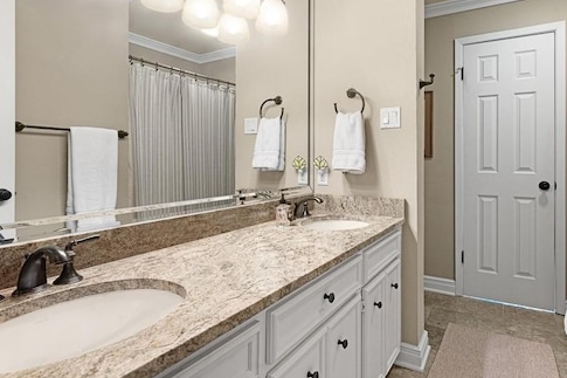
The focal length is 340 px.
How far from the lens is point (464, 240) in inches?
110

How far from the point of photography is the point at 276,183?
2058mm

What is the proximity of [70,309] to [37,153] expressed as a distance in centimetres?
47

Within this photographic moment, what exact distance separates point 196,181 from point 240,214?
27cm

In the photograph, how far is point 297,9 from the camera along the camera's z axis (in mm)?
2145

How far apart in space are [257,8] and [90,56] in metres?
0.98

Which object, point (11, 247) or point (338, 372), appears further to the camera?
point (338, 372)

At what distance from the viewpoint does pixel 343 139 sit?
1.99 metres

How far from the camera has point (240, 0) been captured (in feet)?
5.53

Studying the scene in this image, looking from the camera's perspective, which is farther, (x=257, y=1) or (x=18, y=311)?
(x=257, y=1)

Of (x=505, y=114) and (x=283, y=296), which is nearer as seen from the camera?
(x=283, y=296)

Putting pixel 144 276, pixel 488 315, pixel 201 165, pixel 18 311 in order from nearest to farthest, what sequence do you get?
pixel 18 311
pixel 144 276
pixel 201 165
pixel 488 315

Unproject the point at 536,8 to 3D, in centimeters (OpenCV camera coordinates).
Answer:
(196, -140, 239)

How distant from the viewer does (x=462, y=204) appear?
2783mm

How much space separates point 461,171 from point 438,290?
42.5 inches

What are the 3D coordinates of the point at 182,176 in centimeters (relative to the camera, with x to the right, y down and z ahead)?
(-42, -6, 149)

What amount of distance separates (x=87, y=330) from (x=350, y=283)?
86cm

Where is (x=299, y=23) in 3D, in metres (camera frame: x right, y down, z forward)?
(0.11, -1.08, 2.15)

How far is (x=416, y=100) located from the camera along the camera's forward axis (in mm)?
1871

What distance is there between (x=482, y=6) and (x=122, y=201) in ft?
9.81

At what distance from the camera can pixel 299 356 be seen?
1034 millimetres

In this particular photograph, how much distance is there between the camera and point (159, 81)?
4.47 ft

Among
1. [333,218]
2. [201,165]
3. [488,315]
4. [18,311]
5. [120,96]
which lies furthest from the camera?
[488,315]
